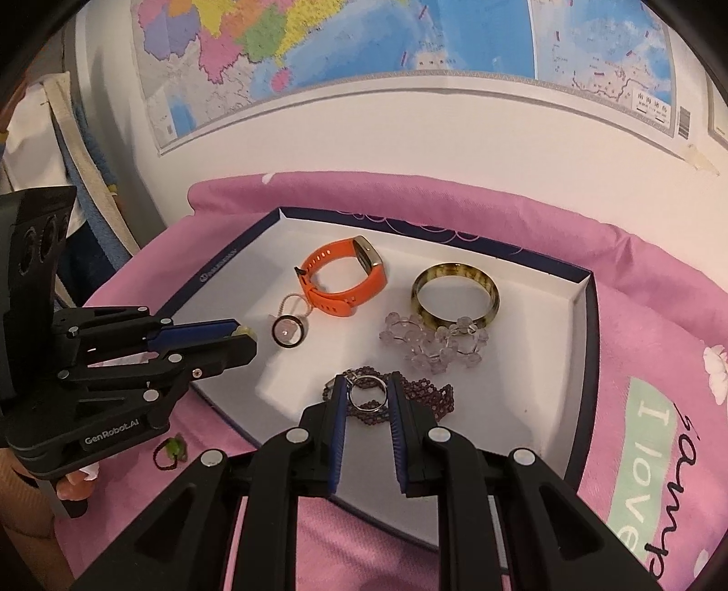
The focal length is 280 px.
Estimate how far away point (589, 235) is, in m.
0.18
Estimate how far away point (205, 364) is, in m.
0.12
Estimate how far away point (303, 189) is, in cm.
32.0
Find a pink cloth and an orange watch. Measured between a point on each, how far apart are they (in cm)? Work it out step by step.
Pink cloth: pixel (345, 553), depth ≈ 9.6 cm
Orange watch: pixel (337, 304), depth ≈ 18.1 cm
Offset across the image ≈ 11.9 cm
Depth offset = 18.1 - 9.6 = 8.5 cm
Straight-line distance = √(offset across the image² + depth offset²) = √(11.9² + 8.5²) = 14.6 cm
